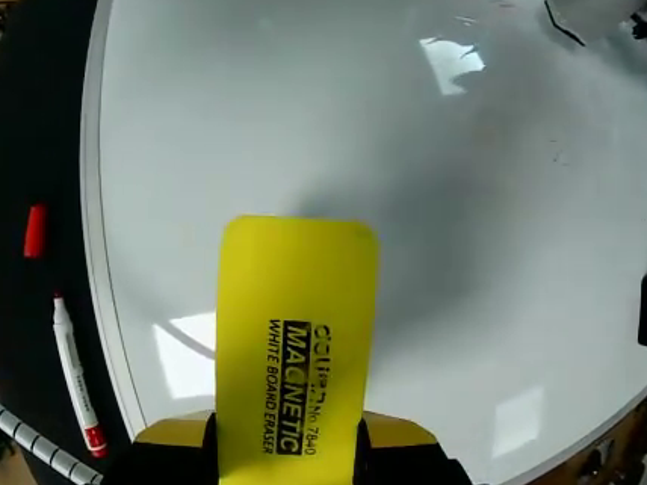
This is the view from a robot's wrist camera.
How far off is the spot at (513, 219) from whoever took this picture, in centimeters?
19 cm.

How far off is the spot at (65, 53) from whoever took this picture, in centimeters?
17 cm.

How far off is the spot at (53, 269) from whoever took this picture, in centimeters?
16 cm.

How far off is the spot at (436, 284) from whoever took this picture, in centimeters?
18 cm.

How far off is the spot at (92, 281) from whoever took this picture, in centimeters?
16 cm.

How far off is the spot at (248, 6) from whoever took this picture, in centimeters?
18 cm.

